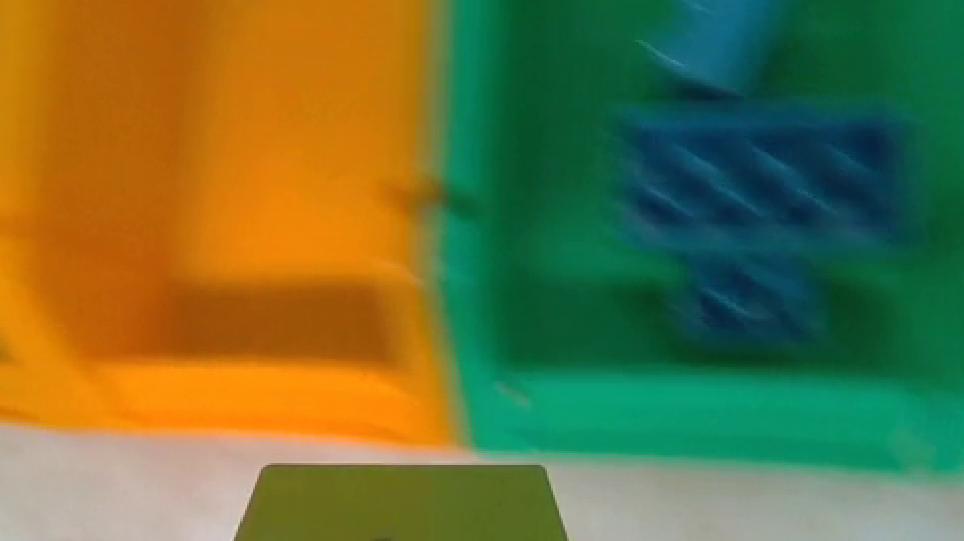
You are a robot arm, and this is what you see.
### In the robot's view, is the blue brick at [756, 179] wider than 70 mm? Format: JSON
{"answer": false}

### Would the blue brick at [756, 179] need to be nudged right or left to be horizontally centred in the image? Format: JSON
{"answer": "left"}

